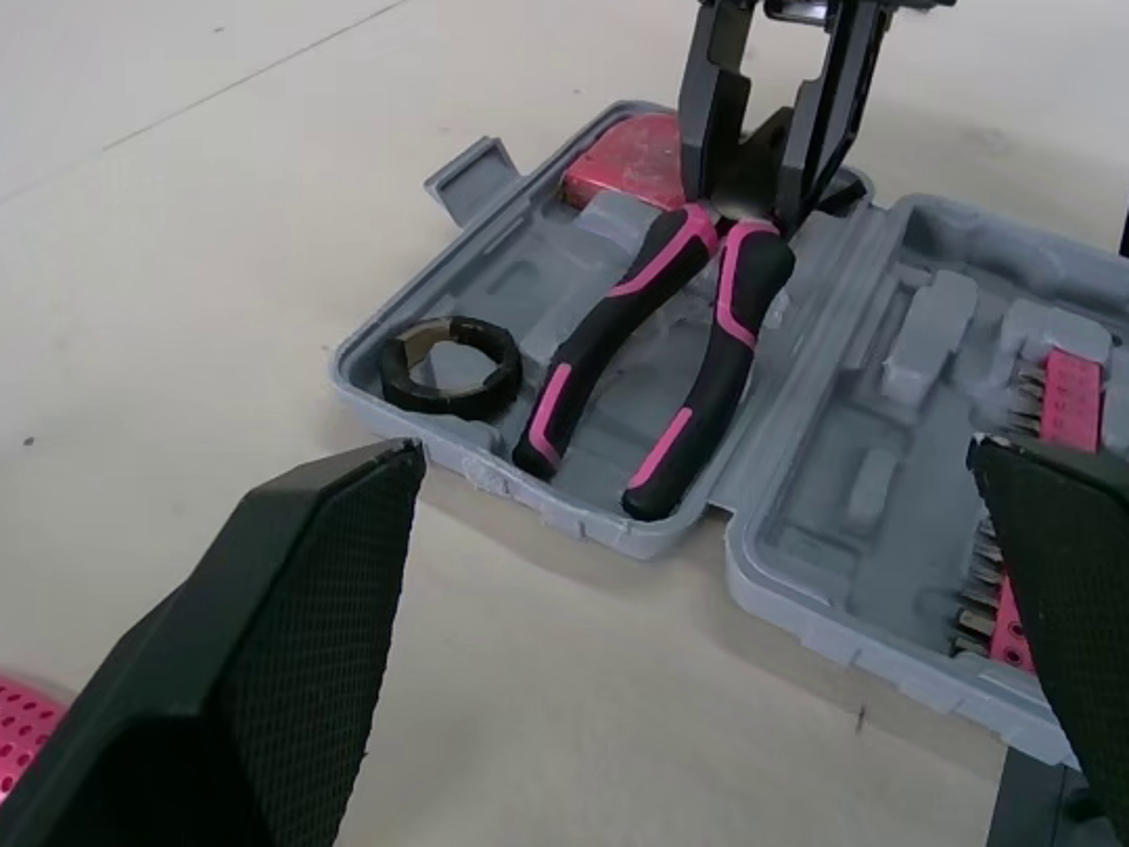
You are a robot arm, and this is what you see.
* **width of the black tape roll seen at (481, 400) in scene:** 4 centimeters
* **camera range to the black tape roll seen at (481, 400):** 25 centimeters
